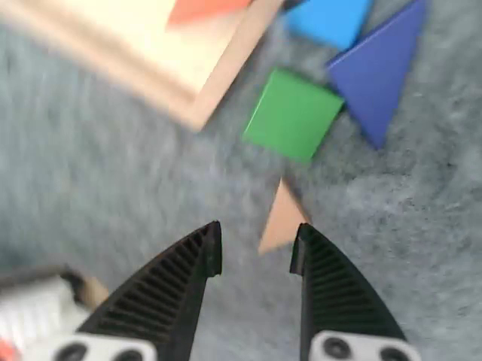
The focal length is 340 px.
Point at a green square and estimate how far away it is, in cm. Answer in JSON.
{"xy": [292, 114], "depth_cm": 15.4}
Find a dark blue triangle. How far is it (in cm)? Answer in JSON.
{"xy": [376, 71], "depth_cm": 14.5}
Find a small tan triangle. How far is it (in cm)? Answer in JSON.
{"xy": [282, 219], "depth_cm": 17.9}
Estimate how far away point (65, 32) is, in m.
0.14
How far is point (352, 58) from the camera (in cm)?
14.3
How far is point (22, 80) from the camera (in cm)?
15.8
